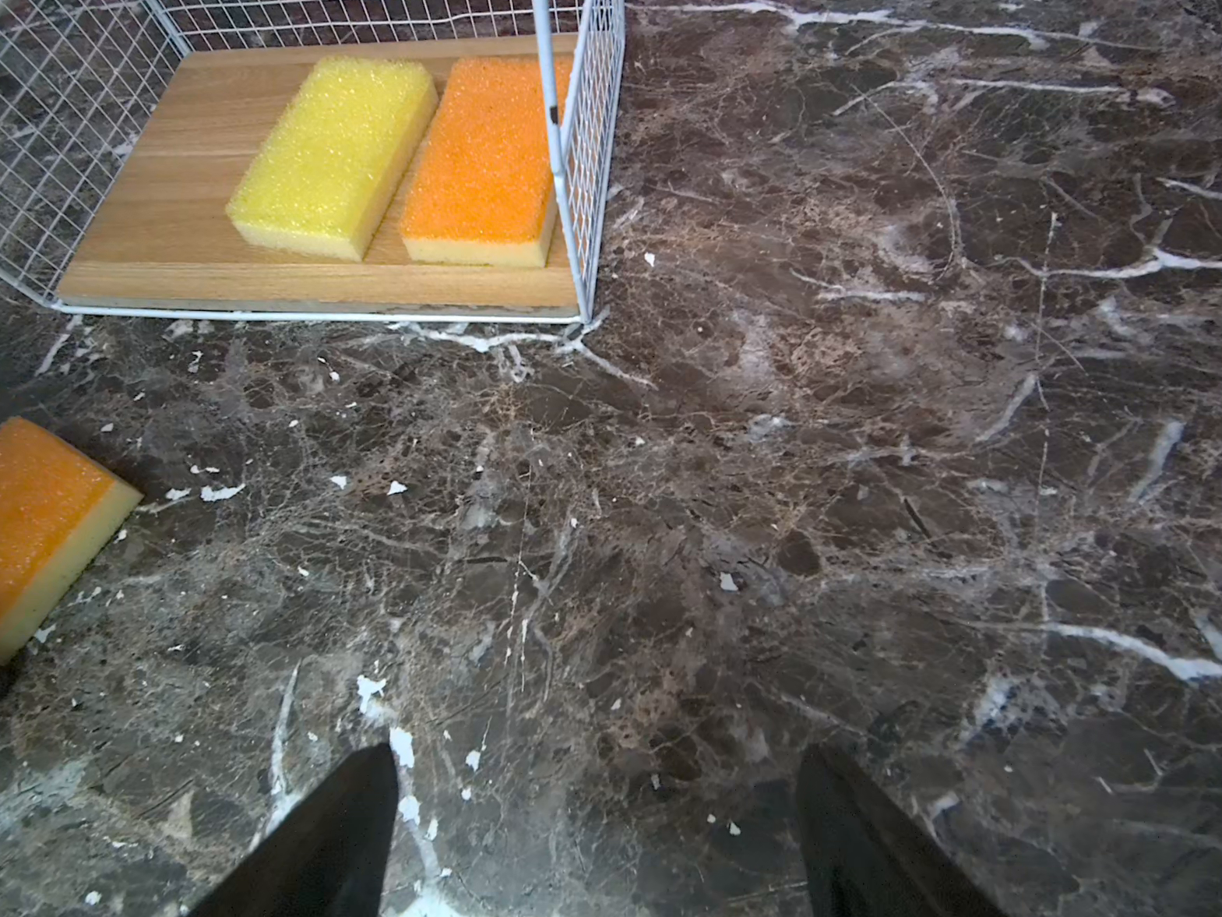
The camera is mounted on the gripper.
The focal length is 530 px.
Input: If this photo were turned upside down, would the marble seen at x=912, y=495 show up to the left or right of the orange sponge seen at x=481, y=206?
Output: left
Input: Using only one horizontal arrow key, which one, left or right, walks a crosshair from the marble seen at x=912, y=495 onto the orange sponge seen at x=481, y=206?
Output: left
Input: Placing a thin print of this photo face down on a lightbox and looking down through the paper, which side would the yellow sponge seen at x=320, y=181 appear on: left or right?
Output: right
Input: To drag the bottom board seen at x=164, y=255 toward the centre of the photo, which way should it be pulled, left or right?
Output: right
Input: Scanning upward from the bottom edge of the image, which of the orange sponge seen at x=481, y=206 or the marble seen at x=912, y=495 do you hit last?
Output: the orange sponge
